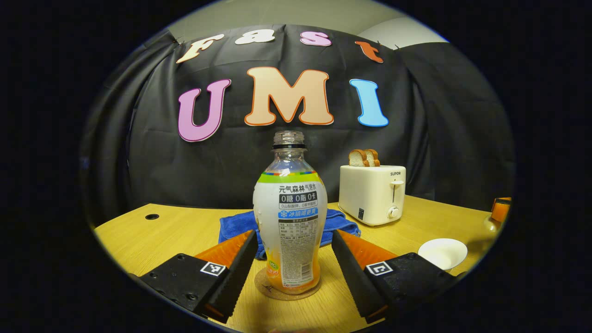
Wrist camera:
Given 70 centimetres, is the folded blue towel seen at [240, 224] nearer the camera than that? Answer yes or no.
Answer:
yes
